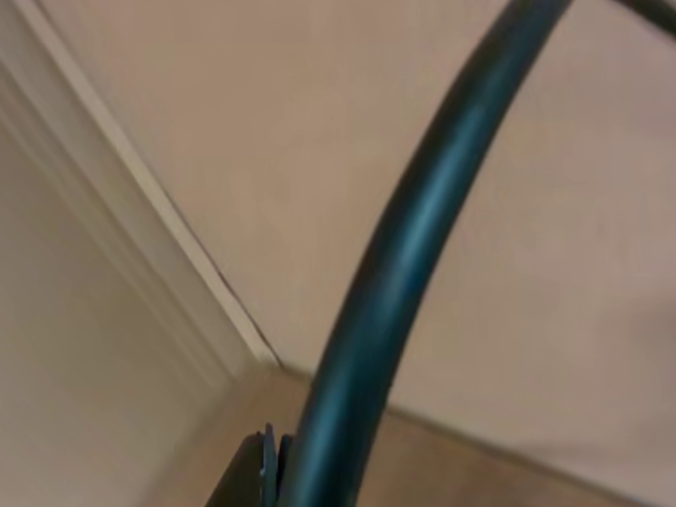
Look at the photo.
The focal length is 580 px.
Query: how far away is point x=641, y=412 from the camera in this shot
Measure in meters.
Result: 0.330 m
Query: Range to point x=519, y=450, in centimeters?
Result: 44.2 cm
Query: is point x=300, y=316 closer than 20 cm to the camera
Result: no
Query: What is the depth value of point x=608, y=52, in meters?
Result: 0.197 m
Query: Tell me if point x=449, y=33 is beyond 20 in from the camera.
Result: no
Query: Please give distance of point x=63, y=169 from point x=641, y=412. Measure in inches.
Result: 16.2 in
